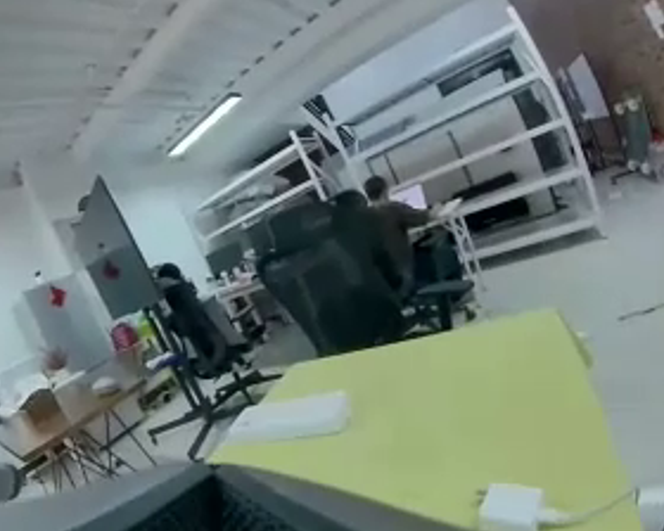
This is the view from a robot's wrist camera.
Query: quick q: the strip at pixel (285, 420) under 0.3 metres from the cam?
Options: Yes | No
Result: No
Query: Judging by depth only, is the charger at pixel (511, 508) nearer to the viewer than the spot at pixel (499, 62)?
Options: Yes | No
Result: Yes
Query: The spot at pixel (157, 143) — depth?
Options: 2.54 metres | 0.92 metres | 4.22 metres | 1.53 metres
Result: 4.22 metres
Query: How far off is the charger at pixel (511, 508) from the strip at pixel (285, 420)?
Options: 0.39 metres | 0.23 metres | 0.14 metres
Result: 0.39 metres
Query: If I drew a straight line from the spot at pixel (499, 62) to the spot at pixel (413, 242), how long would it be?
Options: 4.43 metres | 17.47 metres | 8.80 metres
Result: 4.43 metres
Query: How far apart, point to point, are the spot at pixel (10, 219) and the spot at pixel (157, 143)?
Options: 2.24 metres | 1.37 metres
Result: 2.24 metres
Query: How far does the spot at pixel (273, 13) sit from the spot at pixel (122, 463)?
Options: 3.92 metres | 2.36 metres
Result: 3.92 metres
